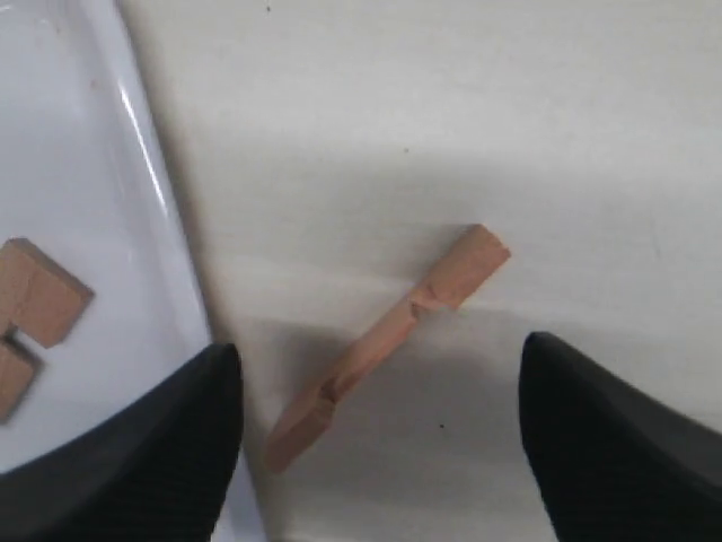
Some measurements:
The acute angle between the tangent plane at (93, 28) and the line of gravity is 59°.
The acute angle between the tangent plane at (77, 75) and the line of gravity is 85°.
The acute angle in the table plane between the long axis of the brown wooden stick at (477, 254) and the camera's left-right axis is 45°.
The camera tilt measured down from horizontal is 80°.
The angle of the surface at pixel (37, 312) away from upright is 89°.
